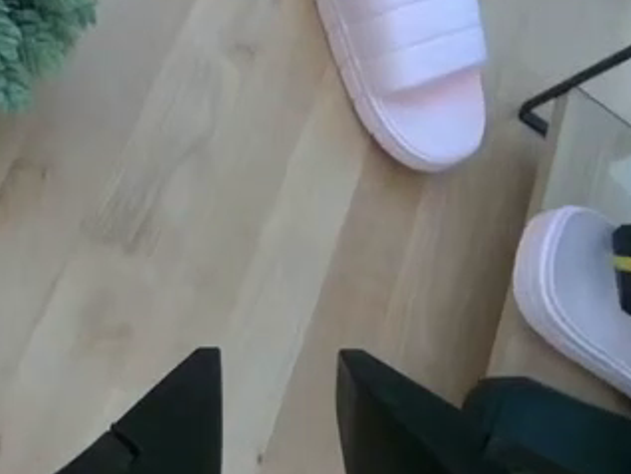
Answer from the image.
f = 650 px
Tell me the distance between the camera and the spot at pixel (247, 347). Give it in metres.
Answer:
0.362
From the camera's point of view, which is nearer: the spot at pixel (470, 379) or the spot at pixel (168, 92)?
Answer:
spot at pixel (168, 92)
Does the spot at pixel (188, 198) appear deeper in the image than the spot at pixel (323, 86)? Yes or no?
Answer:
No.
